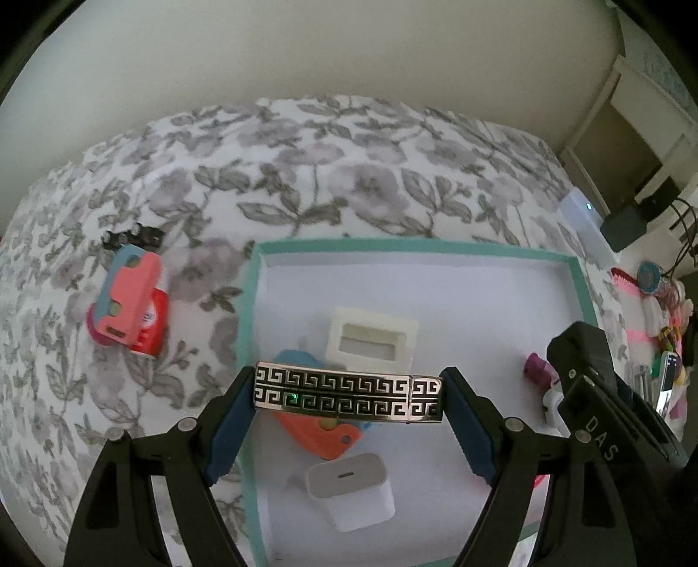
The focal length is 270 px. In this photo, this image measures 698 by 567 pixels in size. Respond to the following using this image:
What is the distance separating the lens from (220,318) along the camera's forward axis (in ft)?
0.597

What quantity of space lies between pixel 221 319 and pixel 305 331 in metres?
0.065

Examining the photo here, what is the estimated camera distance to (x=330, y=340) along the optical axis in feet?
0.498

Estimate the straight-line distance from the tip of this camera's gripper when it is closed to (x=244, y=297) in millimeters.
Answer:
78

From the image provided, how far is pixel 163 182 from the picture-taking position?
229mm

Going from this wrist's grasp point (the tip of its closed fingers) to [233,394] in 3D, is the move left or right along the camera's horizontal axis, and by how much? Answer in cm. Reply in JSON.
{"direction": "left", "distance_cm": 4.2}

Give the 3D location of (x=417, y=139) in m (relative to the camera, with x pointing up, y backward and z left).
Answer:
(0.192, -0.272, -0.083)

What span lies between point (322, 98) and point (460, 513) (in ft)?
1.579

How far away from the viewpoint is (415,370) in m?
0.174

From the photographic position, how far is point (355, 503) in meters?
0.110

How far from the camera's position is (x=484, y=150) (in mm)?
281

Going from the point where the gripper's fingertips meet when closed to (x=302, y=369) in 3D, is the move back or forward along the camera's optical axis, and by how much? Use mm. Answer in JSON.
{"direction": "back", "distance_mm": 25}

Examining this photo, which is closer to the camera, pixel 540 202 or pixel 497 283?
pixel 497 283

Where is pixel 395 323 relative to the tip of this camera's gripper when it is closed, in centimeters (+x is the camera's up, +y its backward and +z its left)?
(2.1, -2.5, -2.8)

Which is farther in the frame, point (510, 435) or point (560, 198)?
point (560, 198)

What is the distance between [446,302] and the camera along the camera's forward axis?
0.194m

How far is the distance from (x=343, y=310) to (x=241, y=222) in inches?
5.03

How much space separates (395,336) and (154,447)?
5.20 inches

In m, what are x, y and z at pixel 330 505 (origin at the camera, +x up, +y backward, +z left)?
(-0.104, -0.107, 0.009)

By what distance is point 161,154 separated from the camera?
25.1cm

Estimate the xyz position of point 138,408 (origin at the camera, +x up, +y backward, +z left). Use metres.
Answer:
(-0.085, -0.150, 0.165)

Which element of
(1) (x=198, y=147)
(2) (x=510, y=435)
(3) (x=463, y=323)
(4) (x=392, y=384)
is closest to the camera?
(2) (x=510, y=435)

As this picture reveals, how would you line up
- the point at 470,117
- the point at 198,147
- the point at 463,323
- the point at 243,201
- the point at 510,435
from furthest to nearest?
the point at 470,117, the point at 198,147, the point at 243,201, the point at 463,323, the point at 510,435

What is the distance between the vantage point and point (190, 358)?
0.555ft

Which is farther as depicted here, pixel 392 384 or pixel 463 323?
pixel 463 323

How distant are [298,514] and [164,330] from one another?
0.167m

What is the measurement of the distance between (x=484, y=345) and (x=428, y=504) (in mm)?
125
